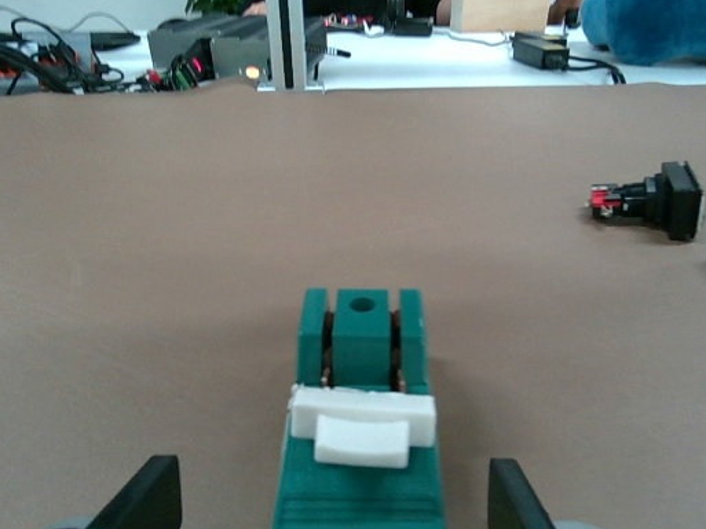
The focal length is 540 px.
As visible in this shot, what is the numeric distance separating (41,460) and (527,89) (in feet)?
2.12

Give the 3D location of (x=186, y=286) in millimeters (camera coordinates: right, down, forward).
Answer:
(-88, 12, 284)

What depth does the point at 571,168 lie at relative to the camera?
42.6 centimetres

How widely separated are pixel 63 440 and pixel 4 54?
0.67 m

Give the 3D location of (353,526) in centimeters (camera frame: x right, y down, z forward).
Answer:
(0.0, 6.4, 12.7)

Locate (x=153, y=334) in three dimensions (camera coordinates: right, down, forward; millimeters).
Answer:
(-93, 33, 249)

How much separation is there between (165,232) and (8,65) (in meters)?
0.53

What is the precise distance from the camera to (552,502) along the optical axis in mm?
166

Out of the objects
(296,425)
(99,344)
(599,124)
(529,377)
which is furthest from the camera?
(599,124)

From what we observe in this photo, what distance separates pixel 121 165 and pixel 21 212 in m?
0.10

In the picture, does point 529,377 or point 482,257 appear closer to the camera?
point 529,377

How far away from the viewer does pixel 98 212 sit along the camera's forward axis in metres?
0.37

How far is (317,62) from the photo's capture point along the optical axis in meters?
0.75

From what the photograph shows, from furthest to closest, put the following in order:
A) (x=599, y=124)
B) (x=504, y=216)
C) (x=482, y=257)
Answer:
(x=599, y=124)
(x=504, y=216)
(x=482, y=257)

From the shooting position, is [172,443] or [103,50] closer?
[172,443]

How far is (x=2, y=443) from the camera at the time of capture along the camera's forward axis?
0.19 meters

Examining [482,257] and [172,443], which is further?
[482,257]

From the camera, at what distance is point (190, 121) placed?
55.8cm

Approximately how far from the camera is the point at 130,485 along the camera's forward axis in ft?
0.43

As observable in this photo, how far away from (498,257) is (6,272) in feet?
0.91

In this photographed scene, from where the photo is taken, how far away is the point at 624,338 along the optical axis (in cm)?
23.8

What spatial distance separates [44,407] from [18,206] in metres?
0.23

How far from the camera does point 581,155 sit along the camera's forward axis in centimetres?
45.2
